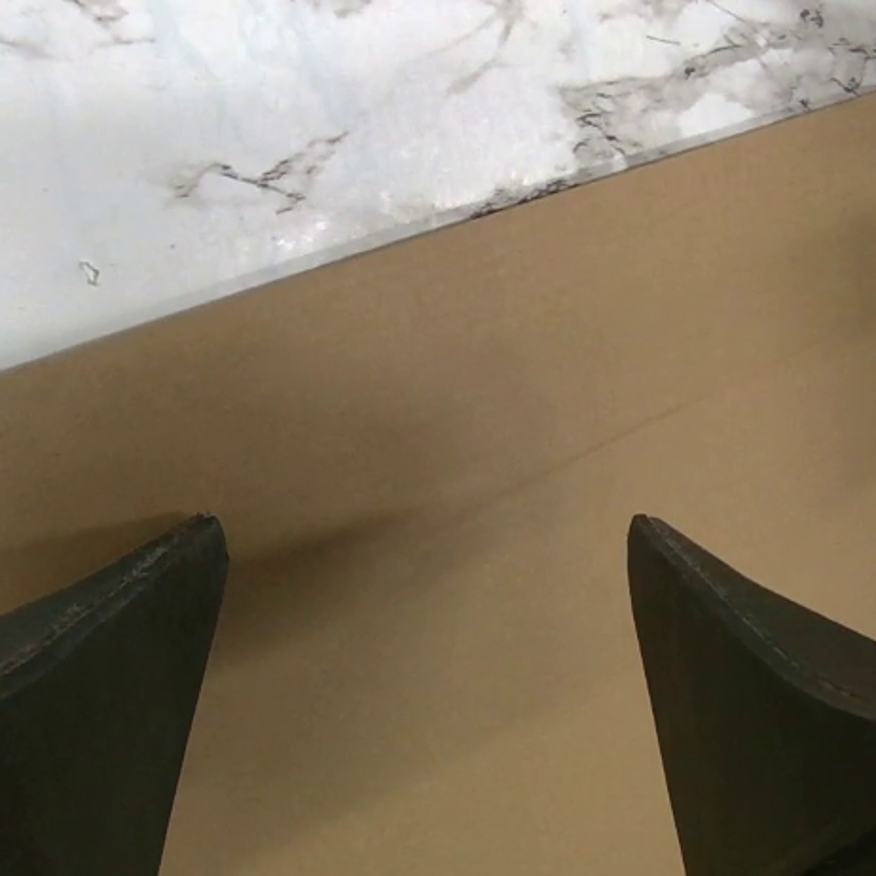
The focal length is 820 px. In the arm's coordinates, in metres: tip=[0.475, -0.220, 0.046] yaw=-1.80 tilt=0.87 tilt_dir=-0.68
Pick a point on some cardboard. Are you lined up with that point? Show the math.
Cardboard: at (641, 346)
Going straight down, the gripper lands at: (371, 509)
Error right in the image: about 0.068 m
Error up in the image: about 0.033 m
Image right, in the arm's axes = (cos(yaw), sin(yaw)) = (cos(-1.80), sin(-1.80)) = (-0.227, -0.974)
Image up, in the arm's axes = (-sin(yaw), cos(yaw)) = (0.974, -0.227)
Move = error right * image right + error up * image up = 0.068 * (-0.227, -0.974) + 0.033 * (0.974, -0.227) = (0.017, -0.074) m
Goal = tip + move = (0.475, -0.220) + (0.017, -0.074) = (0.492, -0.294) m
Distance to move = sqrt(0.017^2 + (-0.074)^2) = 0.076 m
Lined up (within 0.02 m)? 0.076 >= 0.02, so no
